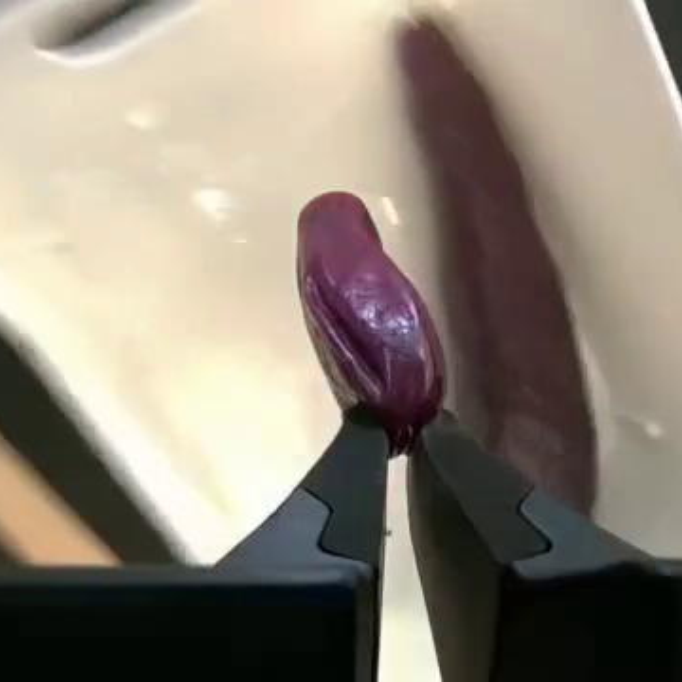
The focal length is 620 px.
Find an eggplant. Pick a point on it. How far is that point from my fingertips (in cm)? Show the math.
Where the fingertips would meet: pixel (409, 443), depth ≈ 10.9 cm
Eggplant: pixel (368, 324), depth ≈ 10.2 cm
Ahead = object depth − fingertip depth = 10.2 − 10.9 = -0.7 cm
Right of the fingertips ≈ -0.7 cm
Down from the fingertips ≈ -2.1 cm
Total distance = √(ahead² + right² + down²) = √((-0.7)² + (-0.7)² + (-2.1)²) = 2.3 cm
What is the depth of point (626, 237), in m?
0.214
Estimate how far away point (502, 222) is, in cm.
20.6
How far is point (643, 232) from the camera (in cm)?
21.4
